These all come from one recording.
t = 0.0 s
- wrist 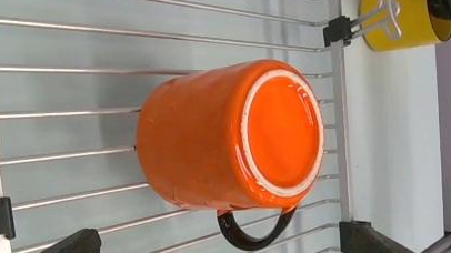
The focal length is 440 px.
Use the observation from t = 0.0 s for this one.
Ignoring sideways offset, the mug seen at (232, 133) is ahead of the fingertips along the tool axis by 8 cm.
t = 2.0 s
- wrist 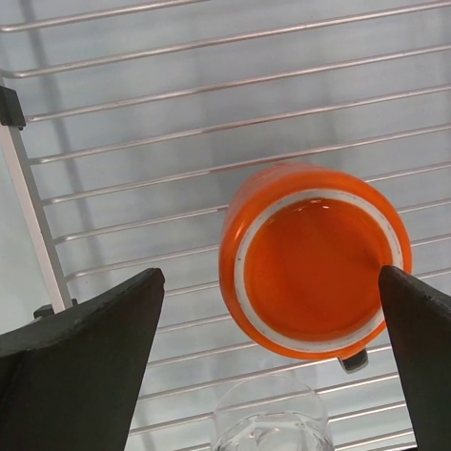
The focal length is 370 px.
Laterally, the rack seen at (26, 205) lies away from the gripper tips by 13 cm left.
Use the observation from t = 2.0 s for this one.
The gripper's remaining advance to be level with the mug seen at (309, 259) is 1 cm.
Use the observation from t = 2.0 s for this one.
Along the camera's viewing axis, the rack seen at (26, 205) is 20 cm out.
